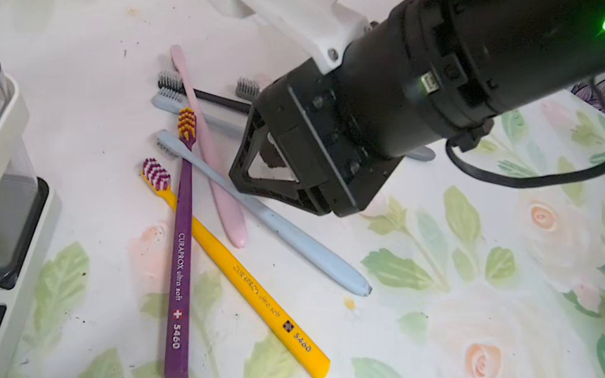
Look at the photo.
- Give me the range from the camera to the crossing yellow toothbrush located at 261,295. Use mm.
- 264 mm
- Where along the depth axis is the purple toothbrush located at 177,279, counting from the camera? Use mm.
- 252 mm
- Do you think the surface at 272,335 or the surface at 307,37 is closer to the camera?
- The surface at 307,37
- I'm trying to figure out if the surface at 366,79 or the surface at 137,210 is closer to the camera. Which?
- The surface at 366,79
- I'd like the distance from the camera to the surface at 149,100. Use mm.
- 342 mm
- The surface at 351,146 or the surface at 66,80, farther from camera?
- The surface at 66,80
